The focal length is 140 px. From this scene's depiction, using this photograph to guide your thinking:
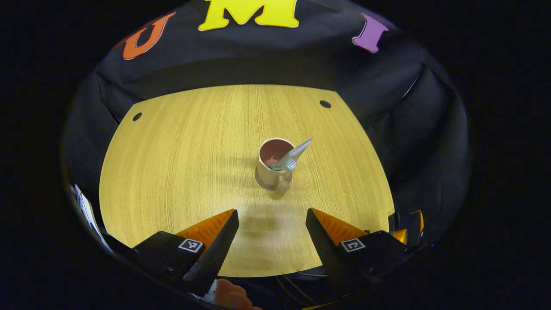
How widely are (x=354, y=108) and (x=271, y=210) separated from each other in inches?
23.08

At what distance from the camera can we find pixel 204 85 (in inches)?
15.81

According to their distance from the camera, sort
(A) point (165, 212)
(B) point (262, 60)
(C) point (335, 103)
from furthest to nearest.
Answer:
1. (C) point (335, 103)
2. (B) point (262, 60)
3. (A) point (165, 212)

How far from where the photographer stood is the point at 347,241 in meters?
0.062

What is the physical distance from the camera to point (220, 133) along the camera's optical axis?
35.8cm

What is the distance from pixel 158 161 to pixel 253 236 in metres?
0.341

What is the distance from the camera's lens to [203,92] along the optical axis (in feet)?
1.401

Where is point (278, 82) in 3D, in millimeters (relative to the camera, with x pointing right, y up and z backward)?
(18, 311, -432)

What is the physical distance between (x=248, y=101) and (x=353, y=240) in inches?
19.03

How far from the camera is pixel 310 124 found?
1.374 ft

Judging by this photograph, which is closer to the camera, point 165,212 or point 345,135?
point 165,212

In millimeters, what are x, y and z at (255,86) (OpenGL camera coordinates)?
(-72, 314, -471)

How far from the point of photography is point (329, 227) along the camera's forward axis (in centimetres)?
9.2

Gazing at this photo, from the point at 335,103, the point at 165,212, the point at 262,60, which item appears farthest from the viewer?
the point at 335,103

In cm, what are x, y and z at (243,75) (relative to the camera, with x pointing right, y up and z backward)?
(-10.3, 32.1, -39.0)

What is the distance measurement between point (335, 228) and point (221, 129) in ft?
1.229

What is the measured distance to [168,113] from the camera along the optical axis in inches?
14.38

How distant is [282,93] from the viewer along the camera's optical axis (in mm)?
472

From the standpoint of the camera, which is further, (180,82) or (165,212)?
(180,82)

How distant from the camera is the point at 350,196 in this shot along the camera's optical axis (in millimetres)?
314

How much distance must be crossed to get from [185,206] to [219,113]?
1.058 ft

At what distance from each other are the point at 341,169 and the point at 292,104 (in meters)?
0.299

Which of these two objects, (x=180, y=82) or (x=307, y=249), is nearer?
(x=307, y=249)
